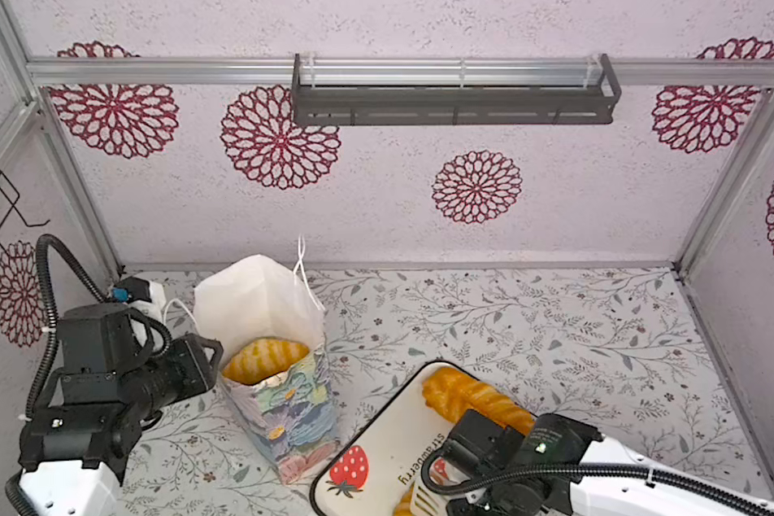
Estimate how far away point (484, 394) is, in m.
1.011
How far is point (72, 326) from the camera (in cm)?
53.9
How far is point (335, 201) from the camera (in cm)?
116.4
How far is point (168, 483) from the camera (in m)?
0.946
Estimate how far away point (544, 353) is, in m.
1.112
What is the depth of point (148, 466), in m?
0.965
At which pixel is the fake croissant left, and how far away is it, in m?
(258, 356), 0.934 m
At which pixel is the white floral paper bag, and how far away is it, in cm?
(271, 342), 94.5 cm
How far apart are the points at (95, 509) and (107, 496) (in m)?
0.020
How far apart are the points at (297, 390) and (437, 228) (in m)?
0.557
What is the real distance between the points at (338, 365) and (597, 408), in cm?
45.6
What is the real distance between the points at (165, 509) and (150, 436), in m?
0.138
